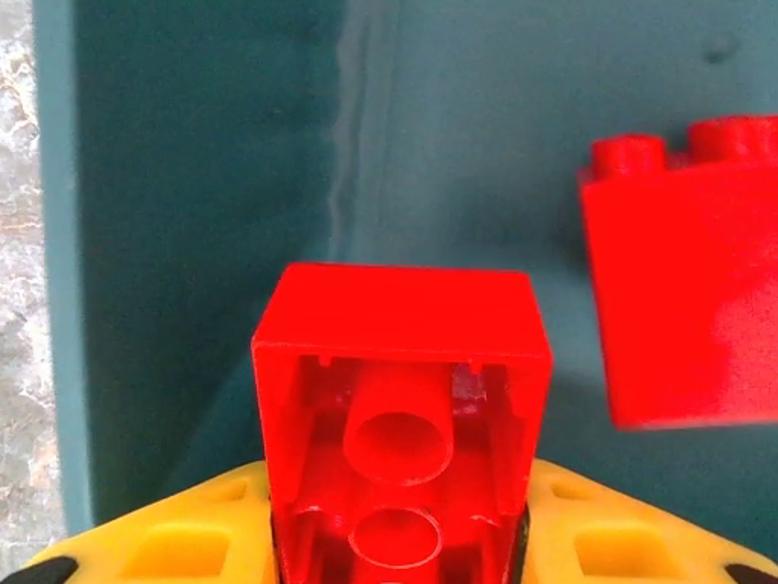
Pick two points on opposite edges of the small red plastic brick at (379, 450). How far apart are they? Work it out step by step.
Actual size ≈ 3.2 cm
Endpoints: (265, 450), (535, 450)
Size in pixels = 535 - 265 = 270 px
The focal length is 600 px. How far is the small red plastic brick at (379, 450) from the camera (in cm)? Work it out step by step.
Distance = focal length × actual size / size in pixels = 600 × 3.2 / 270 = 7.1 cm
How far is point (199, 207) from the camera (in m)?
0.087
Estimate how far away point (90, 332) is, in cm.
7.3
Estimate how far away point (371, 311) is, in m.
0.073
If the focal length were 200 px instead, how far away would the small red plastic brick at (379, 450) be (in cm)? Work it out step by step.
Distance = focal length × actual size / size in pixels = 200 × 3.2 / 270 = 2.4 cm
